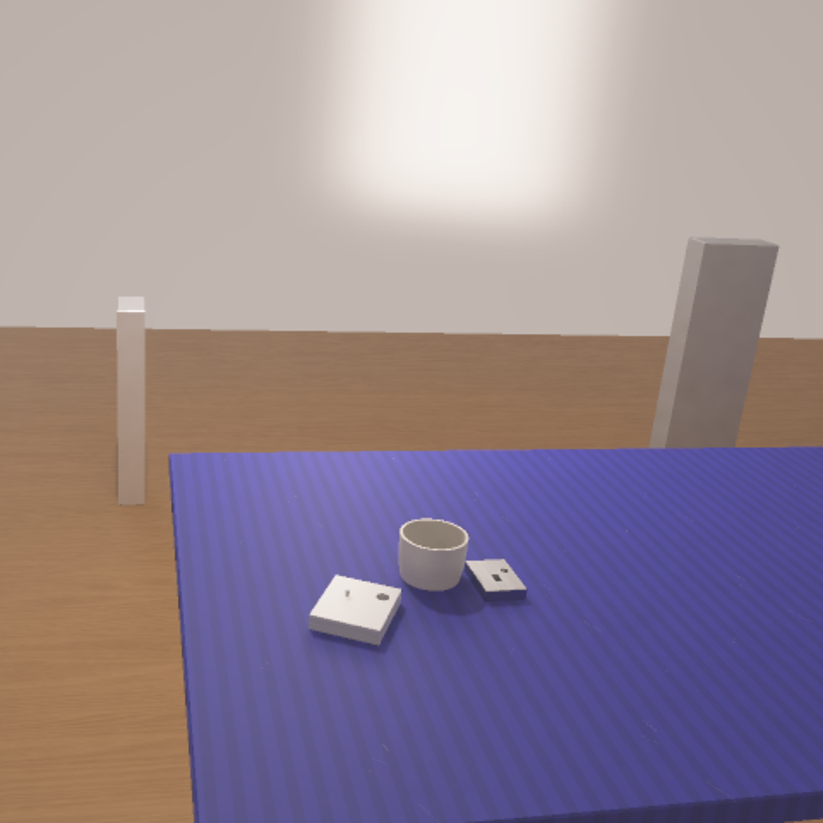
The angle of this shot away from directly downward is 71°.
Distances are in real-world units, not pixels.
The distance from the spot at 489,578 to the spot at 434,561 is 7 centimeters.
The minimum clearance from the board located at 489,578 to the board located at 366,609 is 9 centimeters.
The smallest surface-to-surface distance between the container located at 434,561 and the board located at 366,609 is 4 centimeters.
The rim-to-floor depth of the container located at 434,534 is 4 centimeters.
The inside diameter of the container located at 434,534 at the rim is 7 centimeters.
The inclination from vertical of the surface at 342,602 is 89°.
